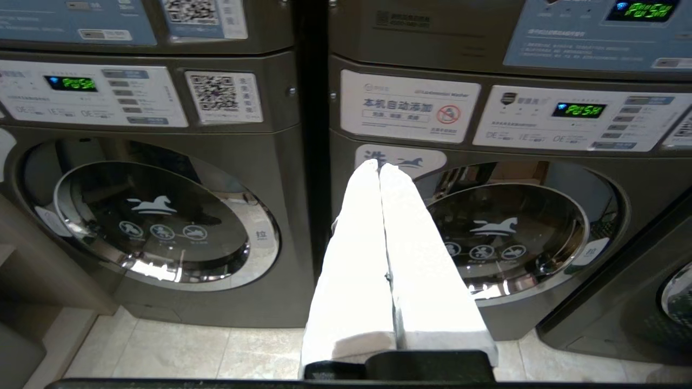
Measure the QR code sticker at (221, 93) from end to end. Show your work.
True size ≈ 6.3 cm
Endpoints: (194, 93), (237, 93)
Apparent size = 237 - 194 = 43 px
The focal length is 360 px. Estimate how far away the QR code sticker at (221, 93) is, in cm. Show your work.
Distance from the camera = focal length × true size / apparent size = 360 × 6.3 / 43 = 52.7 cm
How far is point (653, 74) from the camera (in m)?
0.452
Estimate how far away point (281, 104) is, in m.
0.553
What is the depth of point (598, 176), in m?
0.602
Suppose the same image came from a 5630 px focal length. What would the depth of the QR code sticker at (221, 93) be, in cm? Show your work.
Distance from the camera = focal length × true size / apparent size = 5630 × 6.3 / 43 = 824.9 cm
